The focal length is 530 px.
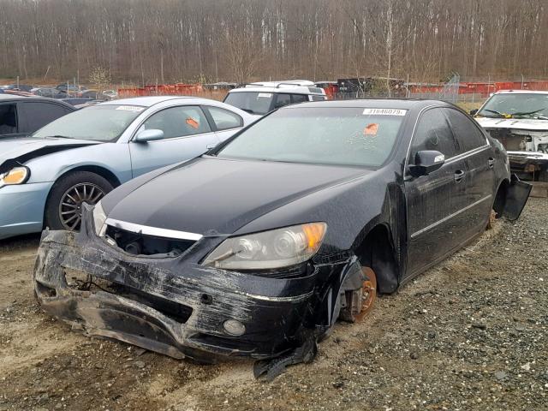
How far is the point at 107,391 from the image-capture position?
8.68 ft

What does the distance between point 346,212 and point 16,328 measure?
2186mm

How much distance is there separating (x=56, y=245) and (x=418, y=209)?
94.1 inches

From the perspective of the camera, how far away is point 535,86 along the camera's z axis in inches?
1695

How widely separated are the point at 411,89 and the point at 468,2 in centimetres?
5060

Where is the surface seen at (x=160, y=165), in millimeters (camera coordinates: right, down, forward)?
(-1258, -441, 5902)

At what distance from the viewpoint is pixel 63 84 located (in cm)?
6356

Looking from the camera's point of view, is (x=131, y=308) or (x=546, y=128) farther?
(x=546, y=128)

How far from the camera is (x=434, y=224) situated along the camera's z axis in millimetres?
3998

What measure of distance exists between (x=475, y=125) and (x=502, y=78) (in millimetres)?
67144

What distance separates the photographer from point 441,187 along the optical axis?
4.07m

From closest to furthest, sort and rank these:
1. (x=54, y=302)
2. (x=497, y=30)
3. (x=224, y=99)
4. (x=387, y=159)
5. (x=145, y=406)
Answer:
(x=145, y=406) < (x=54, y=302) < (x=387, y=159) < (x=224, y=99) < (x=497, y=30)

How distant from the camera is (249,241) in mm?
2697

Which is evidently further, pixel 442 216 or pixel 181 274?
pixel 442 216

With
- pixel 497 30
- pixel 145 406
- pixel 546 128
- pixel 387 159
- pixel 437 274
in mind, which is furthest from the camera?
pixel 497 30

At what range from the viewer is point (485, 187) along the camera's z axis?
5004 millimetres

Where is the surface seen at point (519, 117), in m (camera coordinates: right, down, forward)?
(4.11, -1.47, 8.92)

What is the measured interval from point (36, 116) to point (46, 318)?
14.7ft

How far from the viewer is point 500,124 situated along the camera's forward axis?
27.6 ft

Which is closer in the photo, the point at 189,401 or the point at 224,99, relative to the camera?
the point at 189,401

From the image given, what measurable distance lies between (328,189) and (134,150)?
3.19 m

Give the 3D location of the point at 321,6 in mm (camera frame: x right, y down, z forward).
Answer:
(7097, -29730, 79500)

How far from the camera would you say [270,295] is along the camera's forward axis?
259 centimetres
